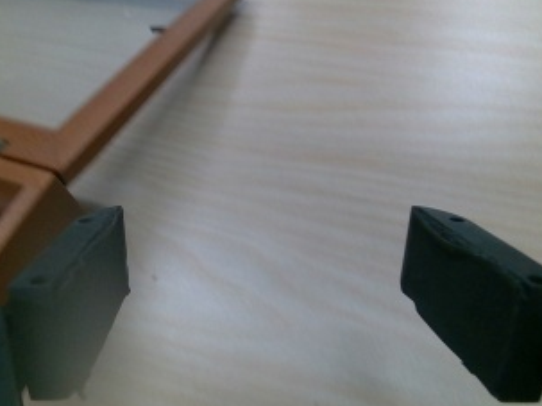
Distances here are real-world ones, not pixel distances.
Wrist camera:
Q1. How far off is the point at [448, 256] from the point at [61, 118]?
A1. ~21.1 cm

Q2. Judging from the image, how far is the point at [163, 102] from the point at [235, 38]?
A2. ~6.6 cm

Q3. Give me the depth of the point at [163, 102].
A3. ~21.5 cm

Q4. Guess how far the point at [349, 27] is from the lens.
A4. ~24.1 cm

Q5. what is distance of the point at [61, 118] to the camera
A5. ~21.2 cm

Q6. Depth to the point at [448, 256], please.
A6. ~8.5 cm

